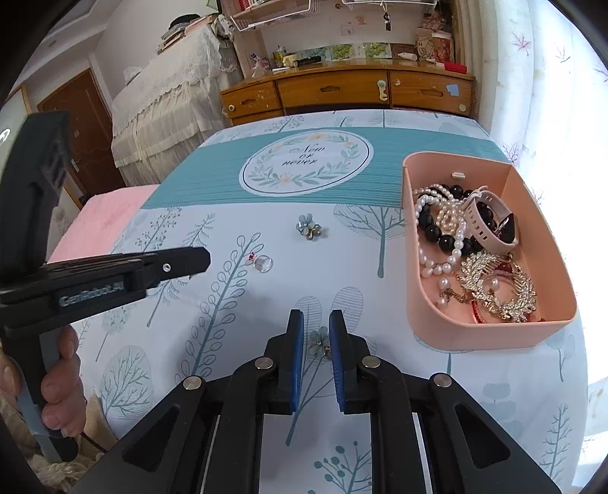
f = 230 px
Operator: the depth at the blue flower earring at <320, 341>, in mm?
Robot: Approx. 157 millimetres
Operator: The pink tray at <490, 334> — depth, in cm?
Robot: Approx. 10.2 centimetres
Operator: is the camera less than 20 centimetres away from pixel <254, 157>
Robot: No
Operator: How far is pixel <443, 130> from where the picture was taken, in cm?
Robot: Approx. 32.7 centimetres
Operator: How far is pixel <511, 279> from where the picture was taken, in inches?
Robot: Approx. 5.5 inches
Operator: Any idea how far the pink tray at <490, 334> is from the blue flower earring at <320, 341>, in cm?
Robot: Approx. 11.3 centimetres
